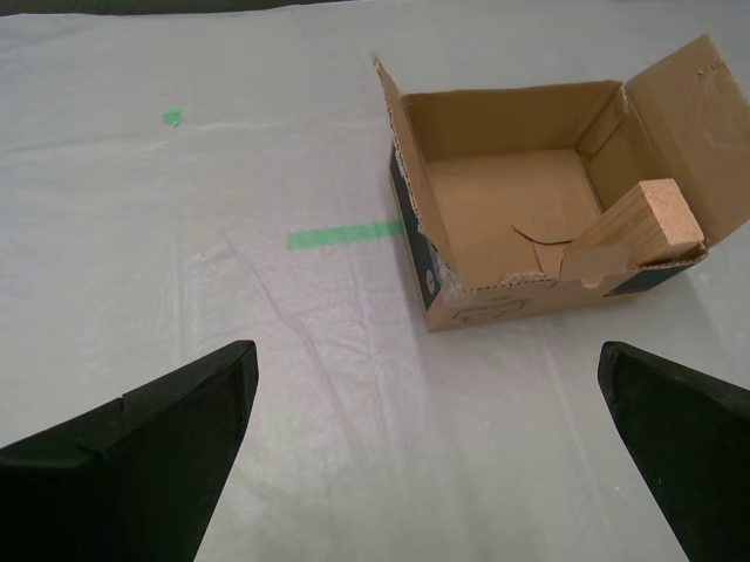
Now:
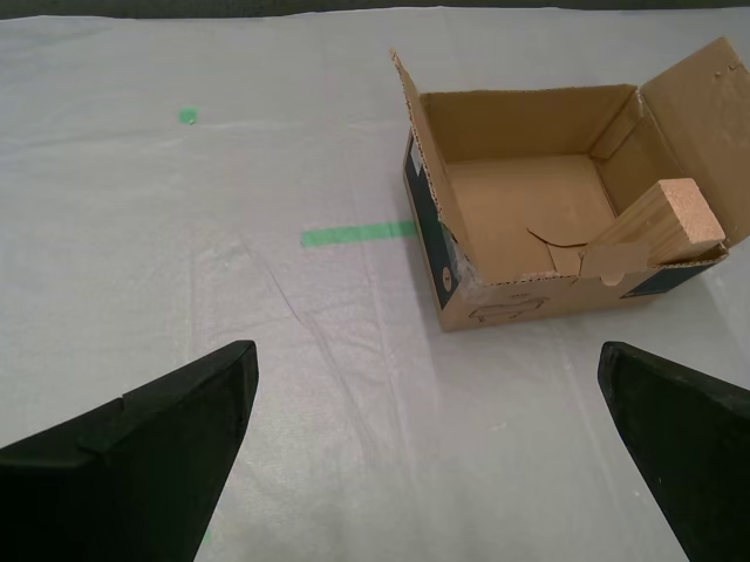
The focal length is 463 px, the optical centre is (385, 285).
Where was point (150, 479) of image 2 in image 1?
on the gripper
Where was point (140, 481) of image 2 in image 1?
on the gripper
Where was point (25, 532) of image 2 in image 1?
on the gripper
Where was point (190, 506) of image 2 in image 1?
on the gripper
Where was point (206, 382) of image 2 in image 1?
on the gripper
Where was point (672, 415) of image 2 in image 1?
on the gripper
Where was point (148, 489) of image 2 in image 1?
on the gripper
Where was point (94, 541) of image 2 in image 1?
on the gripper
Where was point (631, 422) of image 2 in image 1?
on the gripper
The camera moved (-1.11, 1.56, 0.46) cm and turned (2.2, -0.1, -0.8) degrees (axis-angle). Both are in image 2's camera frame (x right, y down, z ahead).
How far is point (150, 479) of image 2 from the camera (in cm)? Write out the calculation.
Same point in image 1: it moves with the camera, so can't triangulate
Depth: about 6.7 cm
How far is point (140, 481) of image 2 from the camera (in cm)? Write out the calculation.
Same point in image 1: it moves with the camera, so can't triangulate
Depth: about 6.4 cm
